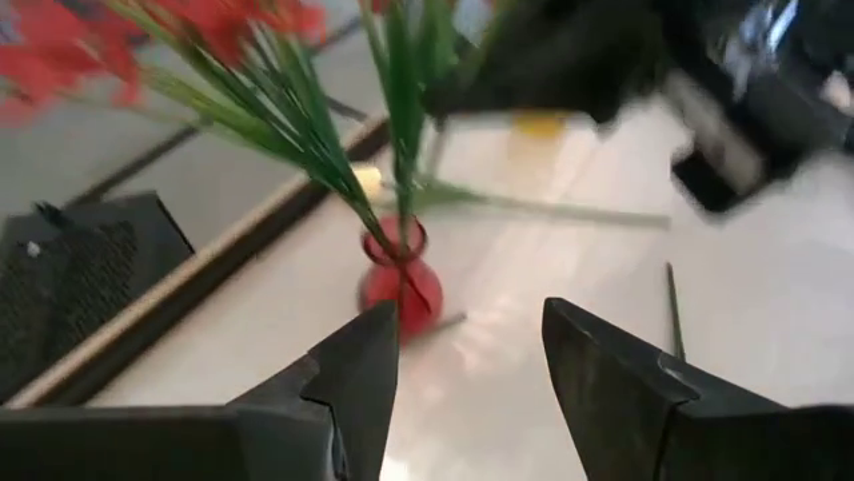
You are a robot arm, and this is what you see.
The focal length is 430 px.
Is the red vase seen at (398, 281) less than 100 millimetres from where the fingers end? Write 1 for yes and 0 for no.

0

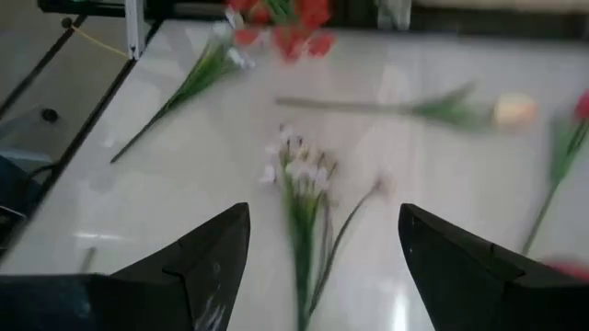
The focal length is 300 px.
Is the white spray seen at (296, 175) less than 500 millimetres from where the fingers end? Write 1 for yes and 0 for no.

1

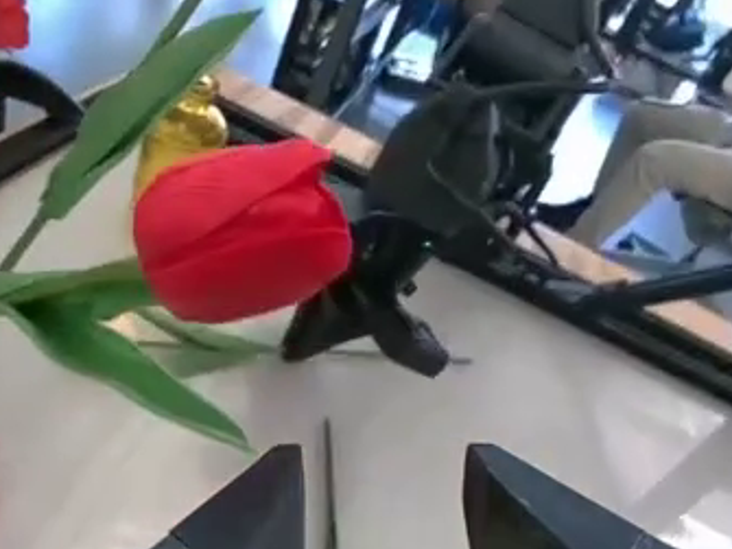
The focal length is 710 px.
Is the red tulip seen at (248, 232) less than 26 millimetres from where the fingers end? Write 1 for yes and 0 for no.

0

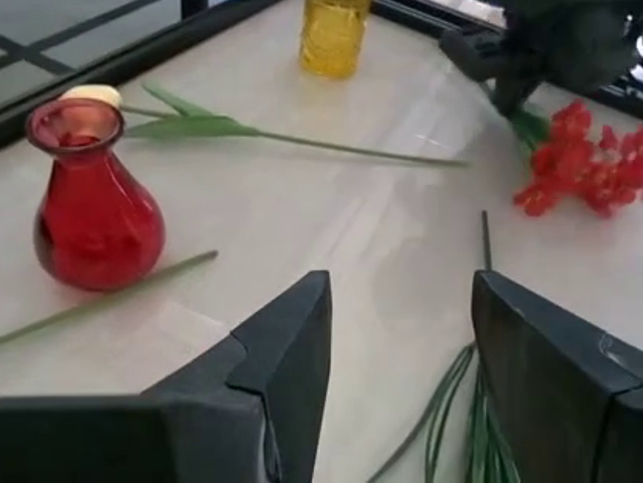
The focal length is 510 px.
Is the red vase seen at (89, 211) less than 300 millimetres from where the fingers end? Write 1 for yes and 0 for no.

1

